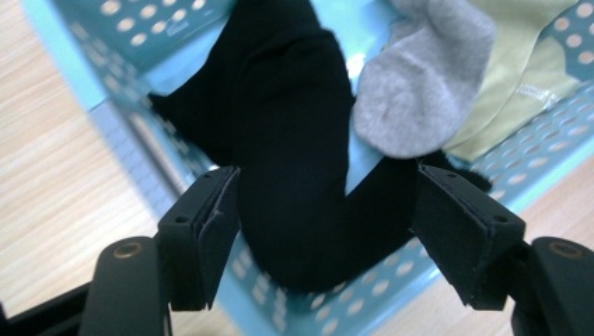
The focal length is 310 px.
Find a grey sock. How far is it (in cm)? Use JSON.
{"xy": [422, 79], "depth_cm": 20.3}
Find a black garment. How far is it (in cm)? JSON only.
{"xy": [261, 108], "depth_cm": 20.0}
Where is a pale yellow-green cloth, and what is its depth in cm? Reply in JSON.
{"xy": [547, 84], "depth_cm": 20.5}
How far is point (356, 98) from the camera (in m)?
0.22
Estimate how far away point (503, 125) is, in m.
0.21
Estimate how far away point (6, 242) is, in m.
0.19
